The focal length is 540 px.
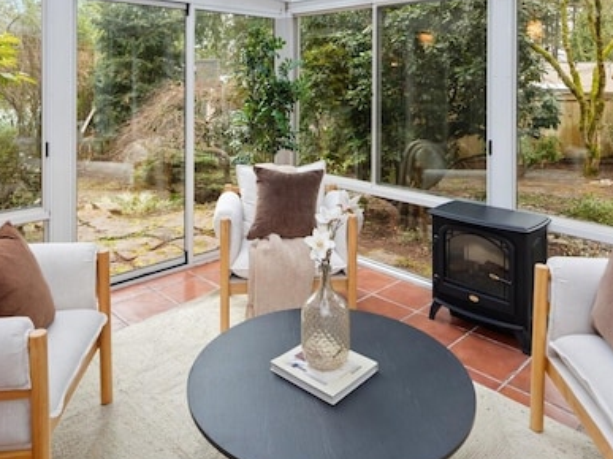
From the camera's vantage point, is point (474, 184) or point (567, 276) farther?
point (474, 184)

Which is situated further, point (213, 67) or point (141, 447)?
point (213, 67)

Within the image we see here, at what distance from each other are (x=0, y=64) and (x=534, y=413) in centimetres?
362

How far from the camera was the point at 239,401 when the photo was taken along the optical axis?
1.86 m

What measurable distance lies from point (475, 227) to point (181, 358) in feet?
6.26

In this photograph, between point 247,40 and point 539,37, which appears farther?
point 247,40

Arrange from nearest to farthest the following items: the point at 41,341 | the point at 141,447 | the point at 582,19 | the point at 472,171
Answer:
1. the point at 41,341
2. the point at 141,447
3. the point at 582,19
4. the point at 472,171

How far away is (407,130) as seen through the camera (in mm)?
4293

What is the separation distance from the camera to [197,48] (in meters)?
4.39

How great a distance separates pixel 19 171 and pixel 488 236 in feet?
10.0

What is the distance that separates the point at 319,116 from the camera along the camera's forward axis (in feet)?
16.3

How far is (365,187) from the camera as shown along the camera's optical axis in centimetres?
466

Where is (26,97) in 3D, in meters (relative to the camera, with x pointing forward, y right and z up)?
(3.51, -1.87, 0.88)

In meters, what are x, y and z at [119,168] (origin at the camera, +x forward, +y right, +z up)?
(4.08, -1.43, 0.47)

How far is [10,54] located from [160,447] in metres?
2.67

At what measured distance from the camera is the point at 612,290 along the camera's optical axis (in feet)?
6.91

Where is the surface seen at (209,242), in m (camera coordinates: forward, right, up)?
(4.79, -0.86, -0.12)

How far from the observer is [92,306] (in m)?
2.52

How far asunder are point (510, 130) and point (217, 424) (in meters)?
2.86

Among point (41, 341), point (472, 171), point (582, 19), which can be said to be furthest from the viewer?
point (472, 171)

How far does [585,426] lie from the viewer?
2.00 m

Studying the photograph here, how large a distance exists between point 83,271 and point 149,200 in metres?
1.90

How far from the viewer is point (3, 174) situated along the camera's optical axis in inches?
137
